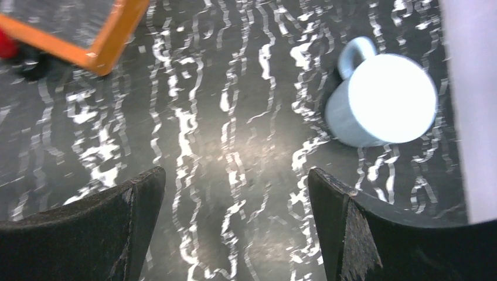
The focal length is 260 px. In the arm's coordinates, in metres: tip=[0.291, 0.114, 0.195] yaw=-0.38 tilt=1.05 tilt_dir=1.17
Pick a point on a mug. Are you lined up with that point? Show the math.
Mug: pixel (380, 110)
Where the gripper would land if lowered straight down: (235, 181)
Offset right in the image: about 0.156 m
Offset up in the image: about 0.072 m
Image right, in the arm's axes = (cos(yaw), sin(yaw)) = (cos(-0.38), sin(-0.38)) = (0.929, -0.371)
Image up, in the arm's axes = (-sin(yaw), cos(yaw)) = (0.371, 0.929)
Move = offset right * image right + offset up * image up = 0.156 * (0.929, -0.371) + 0.072 * (0.371, 0.929) = (0.172, 0.009) m
New position = tip + move = (0.291, 0.114) + (0.172, 0.009) = (0.463, 0.123) m
Length of the move = sqrt(0.172^2 + 0.009^2) = 0.172 m
Lined up (within 0.02 m)? 0.172 >= 0.02, so no
